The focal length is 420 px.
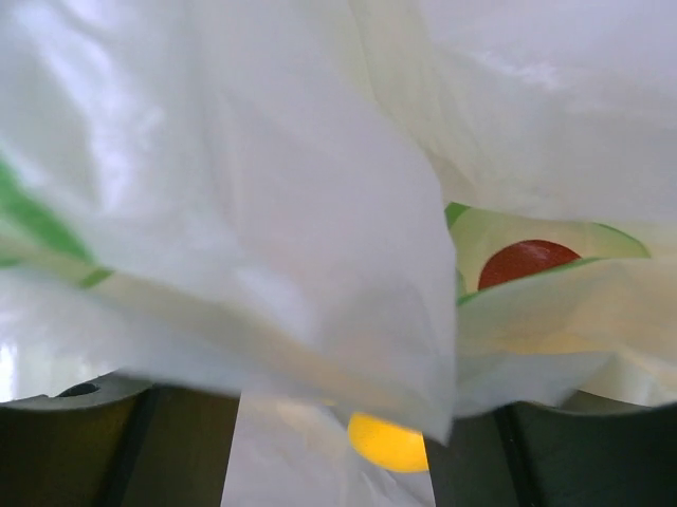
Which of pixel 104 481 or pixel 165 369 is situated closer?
pixel 104 481

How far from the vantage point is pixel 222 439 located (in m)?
0.11

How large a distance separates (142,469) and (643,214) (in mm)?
229

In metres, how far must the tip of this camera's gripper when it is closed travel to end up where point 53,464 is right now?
0.10

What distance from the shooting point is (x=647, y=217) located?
0.20 metres

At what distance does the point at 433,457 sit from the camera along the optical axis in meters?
0.11

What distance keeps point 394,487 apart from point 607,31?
0.25 metres

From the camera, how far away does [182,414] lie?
0.08 m

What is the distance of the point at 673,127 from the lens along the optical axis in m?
0.18

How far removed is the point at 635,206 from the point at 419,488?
18.7cm

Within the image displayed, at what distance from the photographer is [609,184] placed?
200 mm

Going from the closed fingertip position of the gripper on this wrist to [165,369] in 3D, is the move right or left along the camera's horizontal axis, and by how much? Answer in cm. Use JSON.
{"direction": "left", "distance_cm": 3.3}

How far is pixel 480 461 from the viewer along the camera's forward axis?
0.08 metres

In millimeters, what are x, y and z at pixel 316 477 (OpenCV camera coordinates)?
(-11, 109, 202)

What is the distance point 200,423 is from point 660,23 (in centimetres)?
23.1

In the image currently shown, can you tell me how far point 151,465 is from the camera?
69 mm

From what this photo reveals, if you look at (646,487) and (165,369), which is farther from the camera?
(165,369)

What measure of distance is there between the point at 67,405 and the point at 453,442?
0.08 meters

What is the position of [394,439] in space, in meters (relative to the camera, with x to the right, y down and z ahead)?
(0.026, 0.084, 0.190)

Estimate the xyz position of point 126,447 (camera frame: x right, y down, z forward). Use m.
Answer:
(-0.031, 0.028, 0.060)

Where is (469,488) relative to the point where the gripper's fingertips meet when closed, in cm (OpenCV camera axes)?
(3.0, 2.7, -6.6)

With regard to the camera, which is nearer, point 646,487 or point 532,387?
point 646,487

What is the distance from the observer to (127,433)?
2.39 inches
